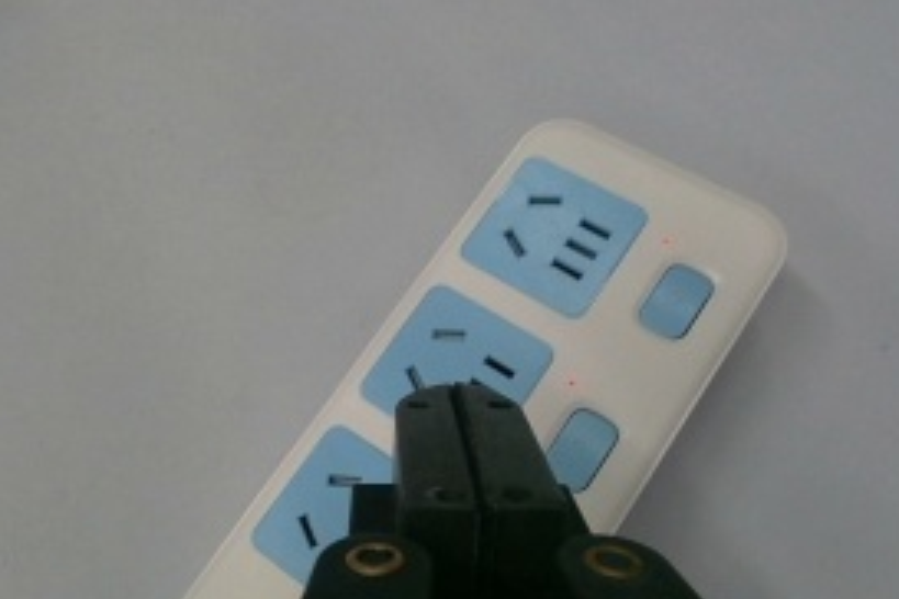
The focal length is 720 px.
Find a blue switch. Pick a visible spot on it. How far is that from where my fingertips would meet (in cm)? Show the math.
Where the fingertips would meet: at (434, 429), depth ≈ 11.2 cm
Blue switch: at (591, 436), depth ≈ 15.7 cm
Ahead = object depth − fingertip depth = 15.7 − 11.2 = 4.5 cm
Right of the fingertips ≈ 3.8 cm
Down from the fingertips ≈ 0.4 cm
Distance = √(ahead² + right² + down²) = √(4.5² + 3.8² + 0.4²) = 5.9 cm
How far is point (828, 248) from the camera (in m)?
0.191
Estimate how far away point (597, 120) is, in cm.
21.3
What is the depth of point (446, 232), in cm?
21.0
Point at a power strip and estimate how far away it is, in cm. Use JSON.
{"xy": [581, 301], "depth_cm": 16.6}
